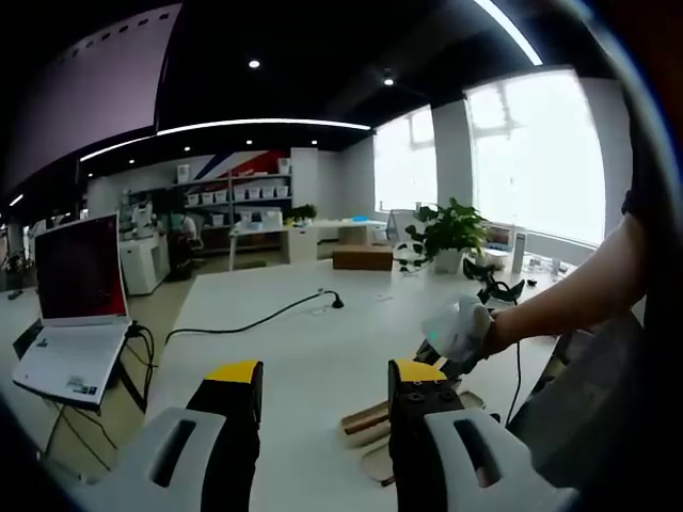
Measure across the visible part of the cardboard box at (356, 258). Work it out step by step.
True size ≈ 30.5 cm
Edges: (332, 258), (392, 258)
Size in pixels = 392 - 332 = 60 px
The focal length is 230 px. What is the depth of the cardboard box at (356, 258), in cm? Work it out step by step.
Distance = focal length × true size / size in pixels = 230 × 30.5 / 60 = 116.9 cm
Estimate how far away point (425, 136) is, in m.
3.723
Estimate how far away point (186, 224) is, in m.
4.233
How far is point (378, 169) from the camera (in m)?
5.307
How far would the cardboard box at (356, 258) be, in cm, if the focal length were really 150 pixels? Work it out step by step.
Distance = focal length × true size / size in pixels = 150 × 30.5 / 60 = 76.2 cm
